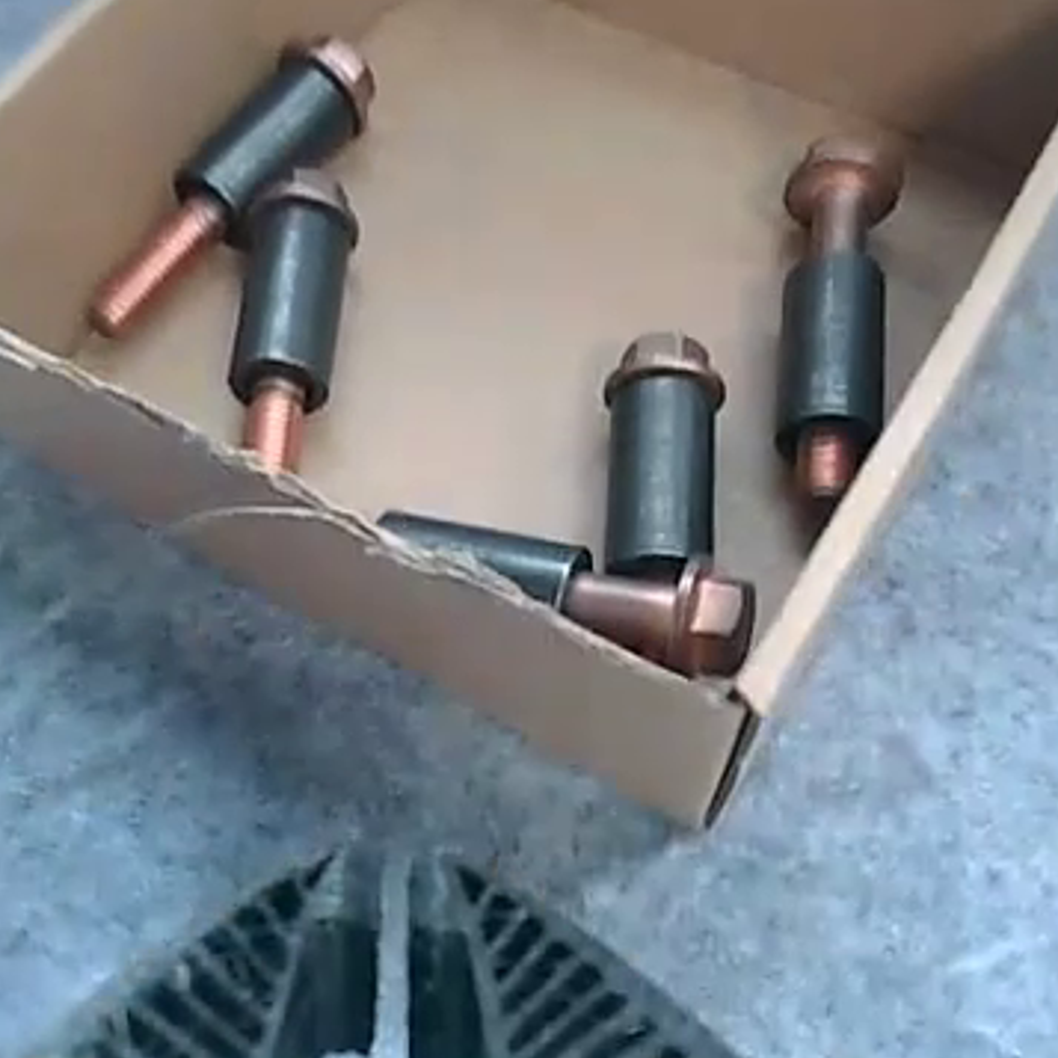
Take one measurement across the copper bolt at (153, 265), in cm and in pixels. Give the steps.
Physical size ≈ 3.3 cm
Edge pixels: (94, 325), (218, 202)
Apparent size = √((218 − 94)² + (325 − 202)²) = 175 px
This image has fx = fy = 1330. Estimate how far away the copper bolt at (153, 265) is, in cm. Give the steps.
Distance from the camera = focal length × physical size ÷ apparent size = 1330 × 3.3 ÷ 175 = 25.1 cm
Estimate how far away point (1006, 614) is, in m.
0.22
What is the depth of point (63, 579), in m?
0.23
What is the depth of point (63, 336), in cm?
24.8
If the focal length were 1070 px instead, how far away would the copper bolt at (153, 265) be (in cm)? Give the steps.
Distance from the camera = focal length × physical size ÷ apparent size = 1070 × 3.3 ÷ 175 = 20.2 cm
